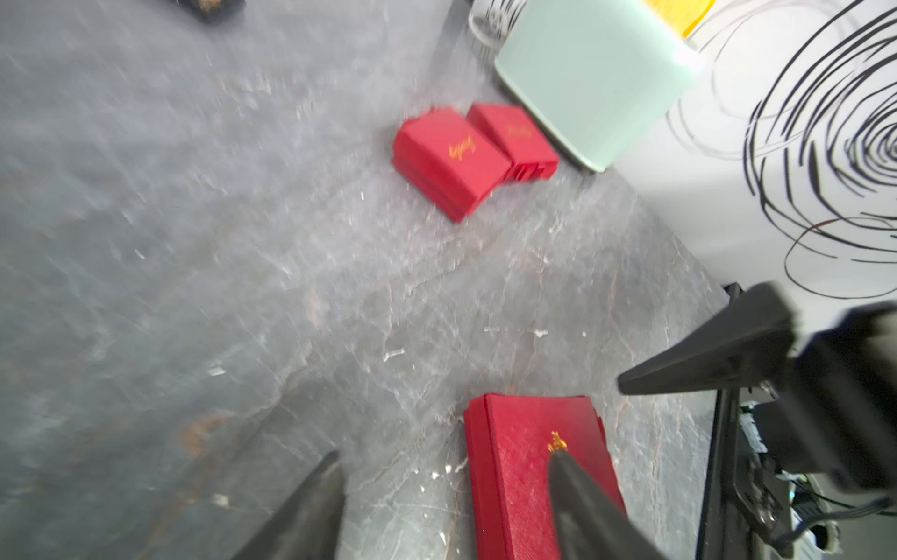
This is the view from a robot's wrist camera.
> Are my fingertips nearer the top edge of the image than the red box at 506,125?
no
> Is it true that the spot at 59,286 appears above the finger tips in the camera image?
yes
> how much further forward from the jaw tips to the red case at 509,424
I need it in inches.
approximately 2.3 in
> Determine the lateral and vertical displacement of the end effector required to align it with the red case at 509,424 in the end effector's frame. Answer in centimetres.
right 3.5 cm, then down 5.6 cm
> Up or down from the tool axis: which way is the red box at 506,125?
up
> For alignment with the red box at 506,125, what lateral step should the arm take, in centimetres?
right 6.6 cm
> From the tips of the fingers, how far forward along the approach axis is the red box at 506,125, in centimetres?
approximately 31.7 cm
